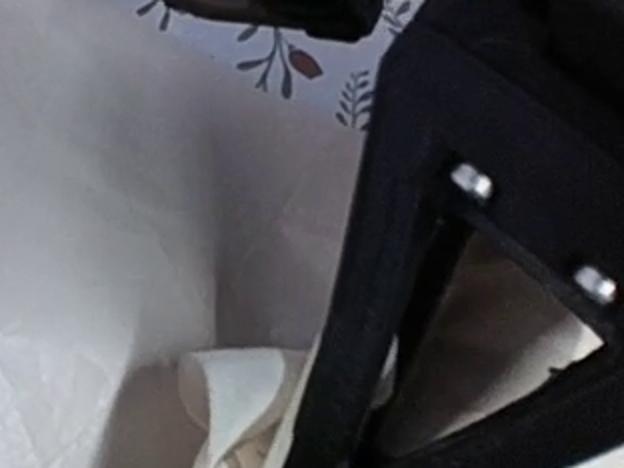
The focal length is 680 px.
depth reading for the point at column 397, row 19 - 20cm
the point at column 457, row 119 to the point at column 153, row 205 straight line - 8cm
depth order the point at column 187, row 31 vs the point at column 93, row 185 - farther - the point at column 187, row 31
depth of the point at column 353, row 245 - 10cm
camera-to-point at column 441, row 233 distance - 11cm
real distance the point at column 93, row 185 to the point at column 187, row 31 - 6cm
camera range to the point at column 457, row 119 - 9cm
